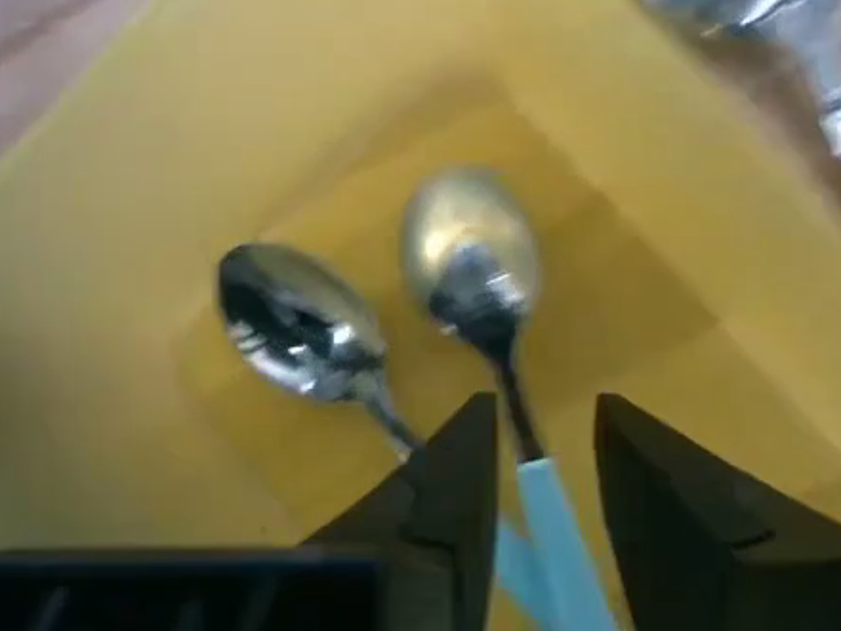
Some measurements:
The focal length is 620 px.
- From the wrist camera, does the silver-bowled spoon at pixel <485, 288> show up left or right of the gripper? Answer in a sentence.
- In this image, the silver-bowled spoon at pixel <485, 288> sits on the gripper's left.
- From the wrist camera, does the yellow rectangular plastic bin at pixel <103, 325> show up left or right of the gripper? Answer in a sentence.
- In this image, the yellow rectangular plastic bin at pixel <103, 325> sits on the gripper's left.
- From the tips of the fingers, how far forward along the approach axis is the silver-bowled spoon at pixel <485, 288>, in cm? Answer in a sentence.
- The remaining forward travel before the fingers are even with the silver-bowled spoon at pixel <485, 288> is 2.3 centimeters.
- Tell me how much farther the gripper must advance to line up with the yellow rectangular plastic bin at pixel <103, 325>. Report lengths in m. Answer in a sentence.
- Projected onto the approach axis, the distance from the fingertips to the yellow rectangular plastic bin at pixel <103, 325> comes to 0.044 meters.
